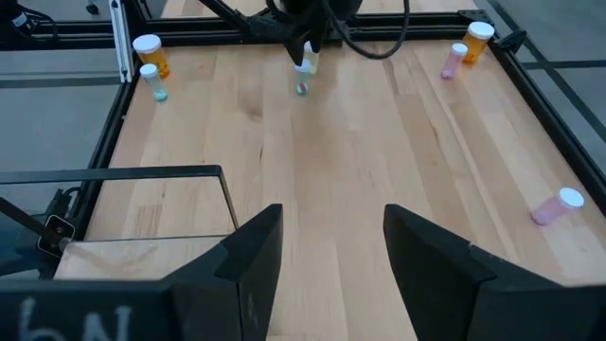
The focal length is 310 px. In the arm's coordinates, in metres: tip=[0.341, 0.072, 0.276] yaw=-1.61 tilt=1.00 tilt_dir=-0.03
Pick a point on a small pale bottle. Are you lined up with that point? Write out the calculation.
Small pale bottle: at (566, 202)
Going straight down, the gripper lands: below the image
Offset right in the image ~ 0.310 m
Offset up in the image ~ 0.142 m
Image right, in the arm's axes = (cos(yaw), sin(yaw)) = (cos(-1.61), sin(-1.61)) = (-0.039, -0.999)
Image up, in the arm's axes = (-sin(yaw), cos(yaw)) = (0.999, -0.039)
Move = offset right * image right + offset up * image up = 0.310 * (-0.039, -0.999) + 0.142 * (0.999, -0.039) = (0.130, -0.315) m
Goal = tip + move = (0.341, 0.072) + (0.130, -0.315) = (0.471, -0.243) m
Distance to move = sqrt(0.130**2 + (-0.315)**2) = 0.341 m
Lined up (within 0.02 m)? 0.341 >= 0.02, so no
